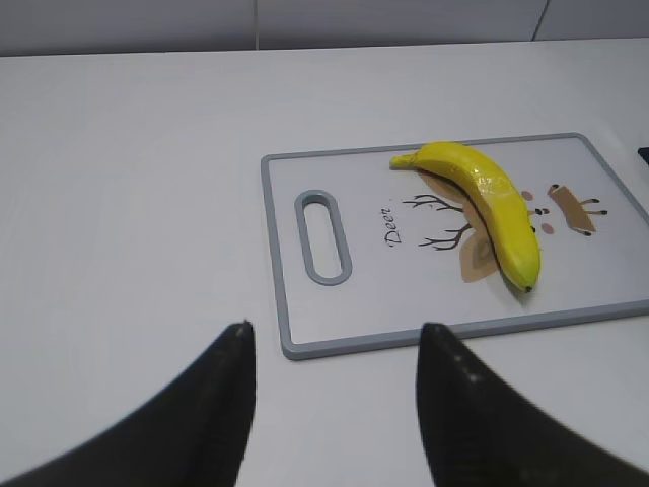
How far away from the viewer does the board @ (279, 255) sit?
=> 42.8 centimeters
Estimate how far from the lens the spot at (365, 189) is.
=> 48.5 centimeters
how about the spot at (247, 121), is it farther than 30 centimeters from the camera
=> yes
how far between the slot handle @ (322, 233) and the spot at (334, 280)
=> 5.5 centimeters
